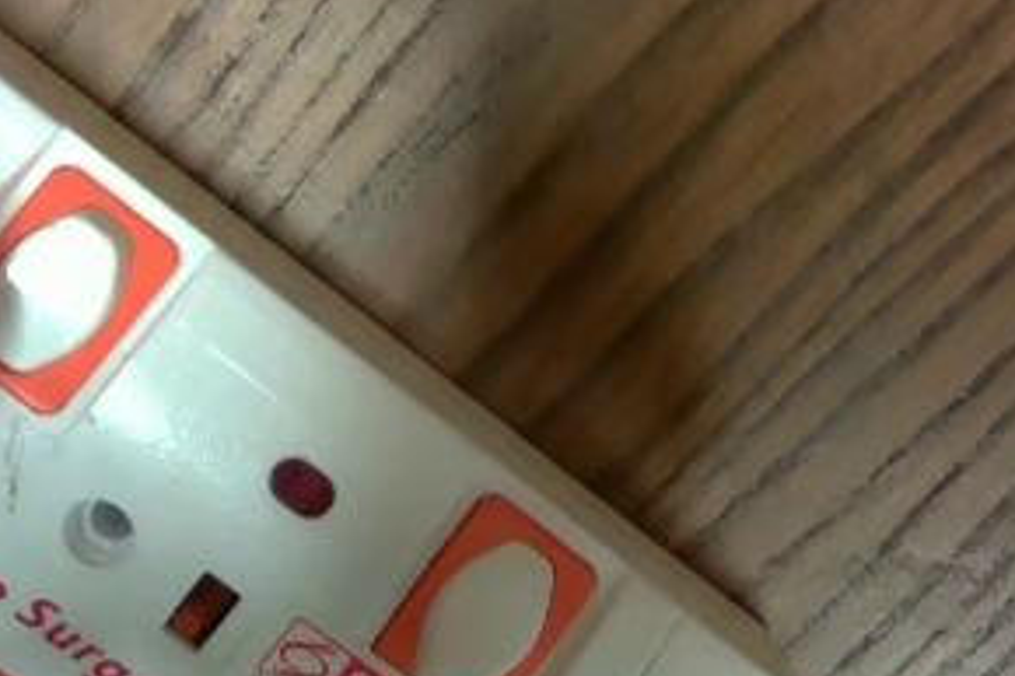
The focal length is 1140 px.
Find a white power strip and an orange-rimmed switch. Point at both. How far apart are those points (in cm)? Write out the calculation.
White power strip: pixel (253, 621), depth ≈ 11.8 cm
Orange-rimmed switch: pixel (488, 614), depth ≈ 11.8 cm
Difference in the image plane ≈ 2.4 cm
Depth difference = 11.8 - 11.8 = 0.0 cm
Total distance = √(difference in the image plane² + depth difference²) = √(2.4² + 0.0²) = 2.4 cm
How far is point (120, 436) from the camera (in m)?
0.115
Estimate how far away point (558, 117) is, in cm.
12.8
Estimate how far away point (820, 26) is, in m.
0.124
